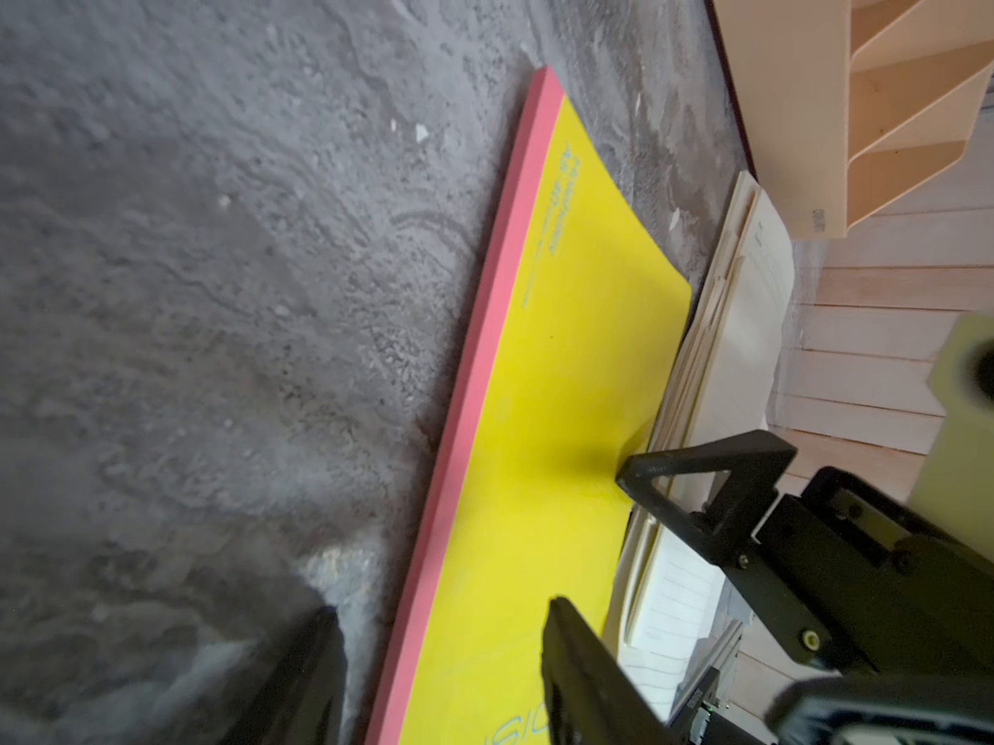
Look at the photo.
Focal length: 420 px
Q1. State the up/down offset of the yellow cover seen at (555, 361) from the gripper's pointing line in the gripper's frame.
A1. up: 0.031 m

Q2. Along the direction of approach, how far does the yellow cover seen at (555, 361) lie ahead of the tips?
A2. 0.063 m

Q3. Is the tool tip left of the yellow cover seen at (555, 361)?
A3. yes

